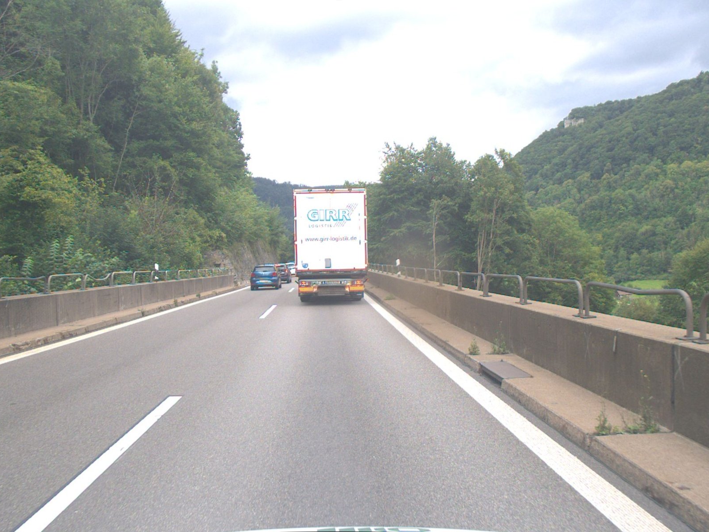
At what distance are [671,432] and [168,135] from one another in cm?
4990

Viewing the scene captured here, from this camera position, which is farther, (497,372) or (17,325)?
(17,325)

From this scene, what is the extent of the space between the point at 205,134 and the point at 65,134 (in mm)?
15193

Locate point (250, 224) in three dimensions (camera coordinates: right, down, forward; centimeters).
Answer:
(-967, -367, 6610)

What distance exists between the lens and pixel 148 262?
3930 cm

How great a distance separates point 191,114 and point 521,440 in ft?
166

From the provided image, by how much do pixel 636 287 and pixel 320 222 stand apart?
17.8 meters

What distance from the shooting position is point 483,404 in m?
7.80

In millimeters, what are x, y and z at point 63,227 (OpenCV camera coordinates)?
(-15425, -1938, 37517)

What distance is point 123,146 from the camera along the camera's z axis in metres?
52.0

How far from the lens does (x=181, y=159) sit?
52.4 meters

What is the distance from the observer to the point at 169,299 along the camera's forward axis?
27784 millimetres

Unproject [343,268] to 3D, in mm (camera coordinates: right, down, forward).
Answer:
(-383, 76, 24437)

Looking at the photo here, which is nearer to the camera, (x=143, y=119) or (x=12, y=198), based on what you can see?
(x=12, y=198)

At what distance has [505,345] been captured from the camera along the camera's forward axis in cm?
1094

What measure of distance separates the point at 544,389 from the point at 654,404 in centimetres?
164

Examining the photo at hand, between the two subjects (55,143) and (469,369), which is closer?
(469,369)

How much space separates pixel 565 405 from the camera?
7.01 meters

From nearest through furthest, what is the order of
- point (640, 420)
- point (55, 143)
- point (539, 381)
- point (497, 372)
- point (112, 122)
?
point (640, 420), point (539, 381), point (497, 372), point (55, 143), point (112, 122)

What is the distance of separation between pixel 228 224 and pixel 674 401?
5311 centimetres

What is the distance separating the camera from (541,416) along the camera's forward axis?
7.19 meters

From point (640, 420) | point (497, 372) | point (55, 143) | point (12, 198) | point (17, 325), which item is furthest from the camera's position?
point (55, 143)

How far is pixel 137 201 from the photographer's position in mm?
47110
